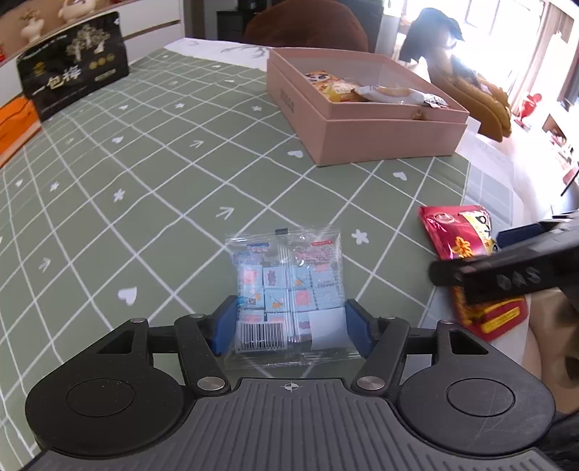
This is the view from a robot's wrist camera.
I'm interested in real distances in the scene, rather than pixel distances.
the point at column 240, row 137 → the point at column 363, row 419 length	27.6cm
the point at column 235, row 32 → the point at column 135, row 289 length	231.9cm
the point at column 316, row 319 → the point at column 330, row 181 length	13.8cm
the point at column 316, row 319 range from camera	14.0cm
distance camera to the point at column 90, row 254	17.5cm
lens-to-point at column 240, row 137 distance	27.1cm
